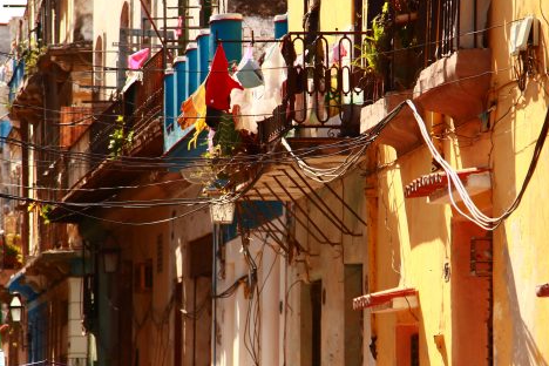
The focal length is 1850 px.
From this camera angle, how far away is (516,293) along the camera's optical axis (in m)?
14.2

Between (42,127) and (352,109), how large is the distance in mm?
28742

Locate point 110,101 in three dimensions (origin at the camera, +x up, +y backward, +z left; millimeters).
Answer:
(1547, -35335, 3105)

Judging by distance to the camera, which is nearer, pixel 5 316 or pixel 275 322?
pixel 275 322

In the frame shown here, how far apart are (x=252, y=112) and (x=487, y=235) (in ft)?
18.8

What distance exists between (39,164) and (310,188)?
86.1ft

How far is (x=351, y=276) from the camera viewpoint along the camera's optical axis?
785 inches

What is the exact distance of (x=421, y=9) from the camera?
16.4 meters

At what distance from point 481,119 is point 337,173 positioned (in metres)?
3.40

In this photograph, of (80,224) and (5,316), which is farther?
(5,316)

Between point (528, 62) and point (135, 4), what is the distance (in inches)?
835

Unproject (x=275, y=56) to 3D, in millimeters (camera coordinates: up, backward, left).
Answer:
(1368, -20152, -7)

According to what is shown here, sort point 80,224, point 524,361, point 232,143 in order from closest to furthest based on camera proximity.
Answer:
point 524,361
point 232,143
point 80,224

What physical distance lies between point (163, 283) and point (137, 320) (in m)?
3.11

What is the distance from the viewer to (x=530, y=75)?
13932 millimetres

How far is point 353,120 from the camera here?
62.0 feet

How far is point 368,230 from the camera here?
62.6 feet

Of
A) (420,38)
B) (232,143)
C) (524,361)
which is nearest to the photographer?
(524,361)

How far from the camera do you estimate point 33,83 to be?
44.6 m

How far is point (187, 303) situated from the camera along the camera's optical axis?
99.6 ft

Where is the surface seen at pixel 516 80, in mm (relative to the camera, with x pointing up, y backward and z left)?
(793, -14277, -1870)

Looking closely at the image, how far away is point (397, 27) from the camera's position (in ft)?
55.3

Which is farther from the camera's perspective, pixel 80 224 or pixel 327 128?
pixel 80 224
